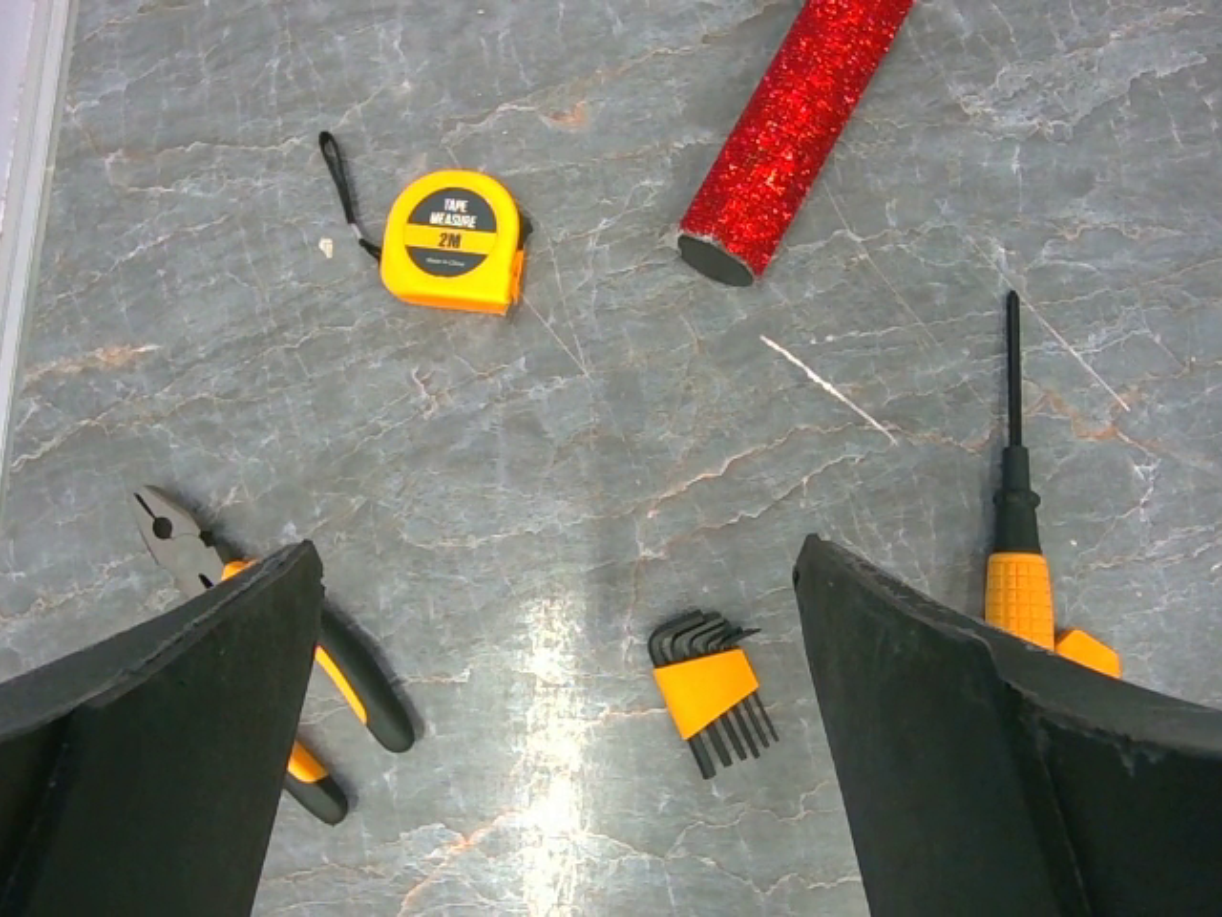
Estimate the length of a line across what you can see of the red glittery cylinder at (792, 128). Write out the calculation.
Physical size ≈ 3.7 cm
Endpoints: (748, 104), (830, 150)
Apparent size = sqrt((830 - 748)^2 + (150 - 104)^2) = 94 px
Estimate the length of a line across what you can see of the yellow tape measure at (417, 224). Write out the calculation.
Physical size ≈ 5.6 cm
Endpoints: (398, 297), (431, 174)
Apparent size = sqrt((431 - 398)^2 + (297 - 174)^2) = 127 px
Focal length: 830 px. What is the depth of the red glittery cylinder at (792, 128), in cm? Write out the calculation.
Depth = focal length * physical size / apparent size = 830 * 3.7 / 94 = 32.7 cm
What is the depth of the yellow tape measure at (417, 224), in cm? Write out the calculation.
Depth = focal length * physical size / apparent size = 830 * 5.6 / 127 = 36.6 cm
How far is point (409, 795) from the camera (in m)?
0.337
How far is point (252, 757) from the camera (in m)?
0.115
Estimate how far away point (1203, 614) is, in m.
0.306
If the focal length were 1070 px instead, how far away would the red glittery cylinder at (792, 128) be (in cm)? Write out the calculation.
Depth = focal length * physical size / apparent size = 1070 * 3.7 / 94 = 42.1 cm
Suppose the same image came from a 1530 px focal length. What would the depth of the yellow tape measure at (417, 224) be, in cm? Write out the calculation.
Depth = focal length * physical size / apparent size = 1530 * 5.6 / 127 = 67.5 cm
